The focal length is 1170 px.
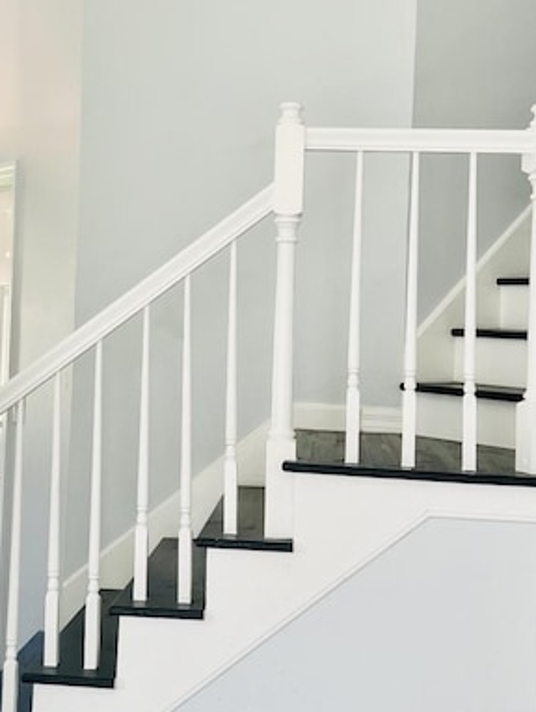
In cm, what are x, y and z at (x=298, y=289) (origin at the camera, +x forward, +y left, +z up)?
(375, -10, 22)

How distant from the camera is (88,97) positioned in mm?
3788

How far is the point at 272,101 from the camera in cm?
378

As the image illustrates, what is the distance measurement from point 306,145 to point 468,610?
115 centimetres

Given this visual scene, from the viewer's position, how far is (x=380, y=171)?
371 cm

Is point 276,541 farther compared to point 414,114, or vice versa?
point 414,114

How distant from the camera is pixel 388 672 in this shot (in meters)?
2.83

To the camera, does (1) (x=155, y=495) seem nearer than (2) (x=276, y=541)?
No

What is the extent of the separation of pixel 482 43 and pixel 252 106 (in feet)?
2.60

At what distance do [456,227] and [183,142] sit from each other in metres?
0.94

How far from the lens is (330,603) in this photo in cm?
283

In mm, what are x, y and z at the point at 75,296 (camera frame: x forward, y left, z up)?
(3791, 630, 195)

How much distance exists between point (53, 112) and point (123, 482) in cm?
129

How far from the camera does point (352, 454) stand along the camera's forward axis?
2.80 m

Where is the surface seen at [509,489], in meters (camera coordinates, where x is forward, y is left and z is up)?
(2.76, -0.55, -0.30)

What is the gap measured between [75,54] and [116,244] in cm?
66

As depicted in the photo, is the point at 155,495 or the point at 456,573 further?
the point at 155,495

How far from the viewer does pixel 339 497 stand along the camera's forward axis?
281 cm

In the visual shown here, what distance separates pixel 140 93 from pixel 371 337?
1.10m

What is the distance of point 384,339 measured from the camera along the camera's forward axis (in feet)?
12.3

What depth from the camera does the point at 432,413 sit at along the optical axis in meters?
3.65
